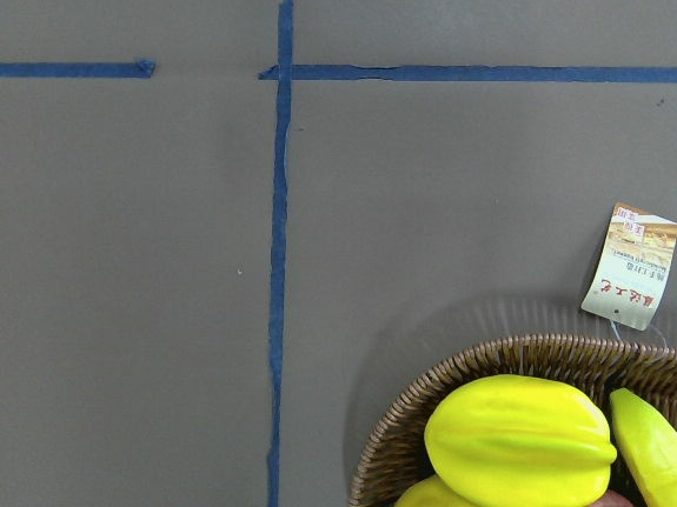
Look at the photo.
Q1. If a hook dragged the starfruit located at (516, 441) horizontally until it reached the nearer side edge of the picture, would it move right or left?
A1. right

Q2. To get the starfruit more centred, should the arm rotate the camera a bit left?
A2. no

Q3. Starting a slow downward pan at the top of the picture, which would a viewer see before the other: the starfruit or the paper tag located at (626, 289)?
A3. the paper tag

